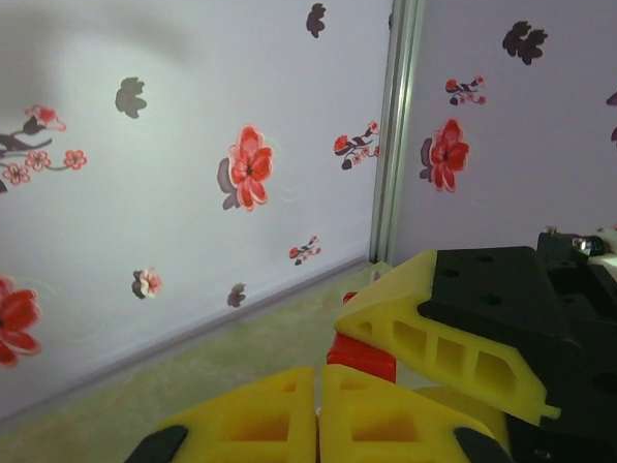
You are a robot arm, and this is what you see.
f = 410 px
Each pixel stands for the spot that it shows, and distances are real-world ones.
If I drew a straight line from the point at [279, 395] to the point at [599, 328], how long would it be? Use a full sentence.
Going straight from the point at [279, 395] to the point at [599, 328] covers 8 cm.
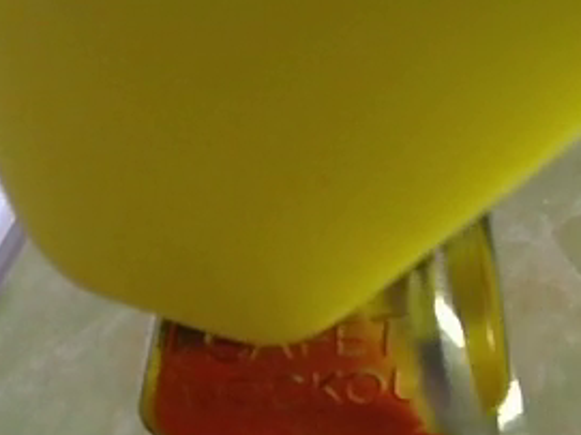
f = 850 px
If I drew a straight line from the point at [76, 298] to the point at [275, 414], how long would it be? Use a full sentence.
Going straight from the point at [76, 298] to the point at [275, 414] covers 51 cm.
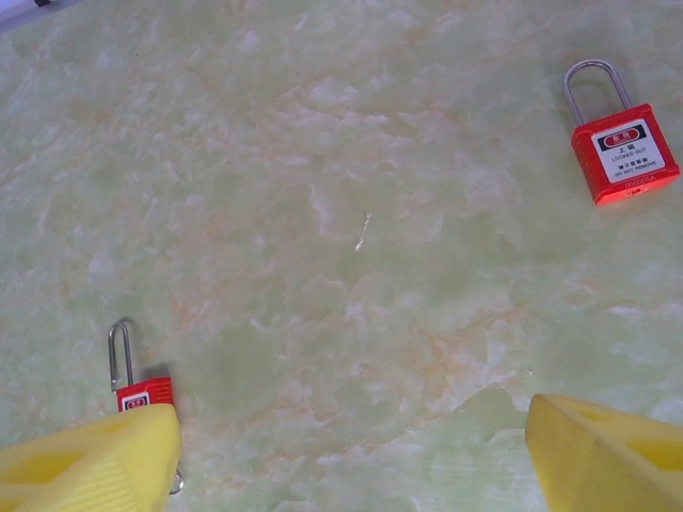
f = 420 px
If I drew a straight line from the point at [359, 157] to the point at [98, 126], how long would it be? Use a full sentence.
Going straight from the point at [359, 157] to the point at [98, 126] covers 29 cm.
